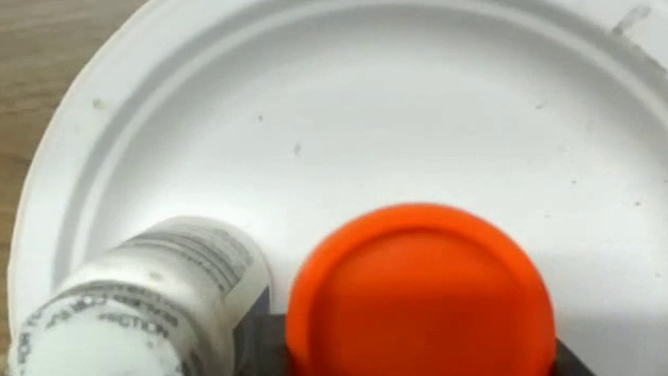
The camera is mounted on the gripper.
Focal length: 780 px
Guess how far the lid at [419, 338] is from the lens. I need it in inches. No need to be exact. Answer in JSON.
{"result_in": 6}
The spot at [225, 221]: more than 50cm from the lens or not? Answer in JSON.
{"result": false}
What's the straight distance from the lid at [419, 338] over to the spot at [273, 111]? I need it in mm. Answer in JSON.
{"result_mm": 97}
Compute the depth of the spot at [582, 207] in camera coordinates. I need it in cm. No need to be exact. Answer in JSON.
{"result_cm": 22}
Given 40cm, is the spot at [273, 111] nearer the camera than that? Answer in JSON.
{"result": true}
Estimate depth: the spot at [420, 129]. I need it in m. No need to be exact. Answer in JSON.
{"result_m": 0.22}
